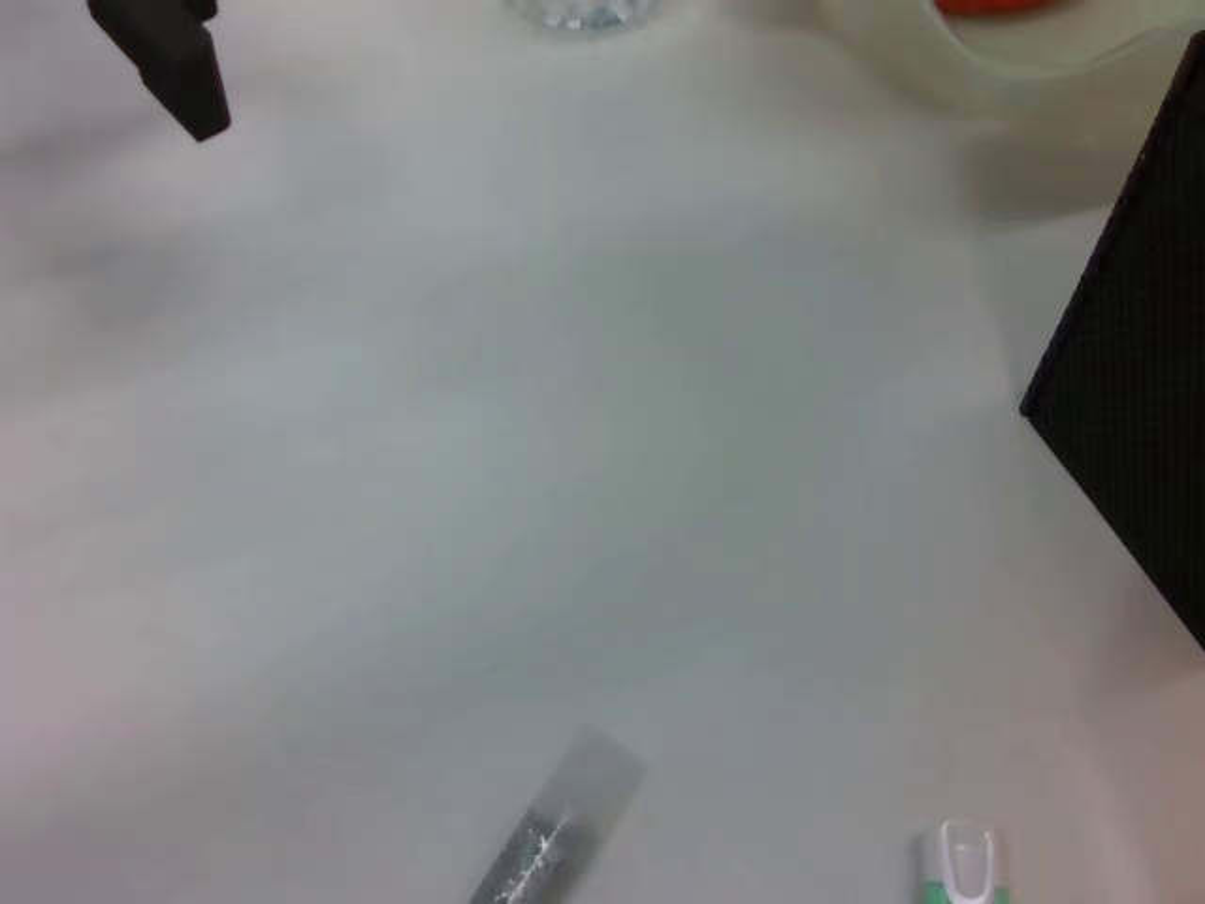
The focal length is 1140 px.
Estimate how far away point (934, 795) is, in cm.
22.8
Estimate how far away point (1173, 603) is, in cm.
24.4
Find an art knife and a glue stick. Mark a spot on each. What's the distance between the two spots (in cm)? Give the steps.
Art knife: at (966, 865), depth ≈ 22.0 cm
Glue stick: at (558, 829), depth ≈ 22.8 cm
Gap in the image plane ≈ 7.9 cm
Depth gap = 22.8 - 22.0 = 0.8 cm
Distance = sqrt(gap in the image plane^2 + depth gap^2) = sqrt(7.9^2 + 0.8^2) = 7.9 cm
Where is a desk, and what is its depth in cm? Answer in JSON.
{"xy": [528, 413], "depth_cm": 28.1}
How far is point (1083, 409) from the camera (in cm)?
24.8
